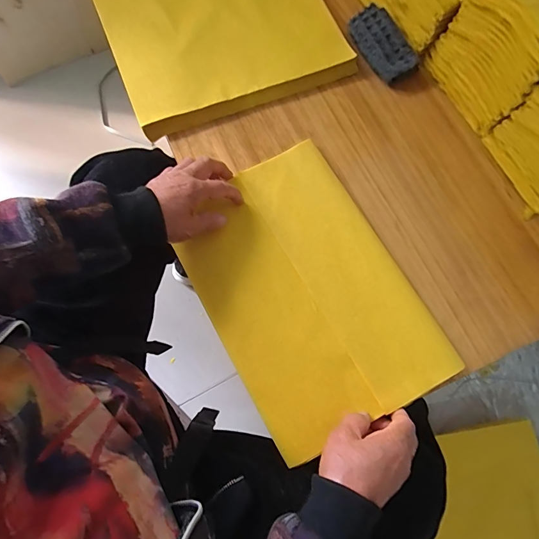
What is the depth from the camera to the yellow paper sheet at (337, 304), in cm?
40.9
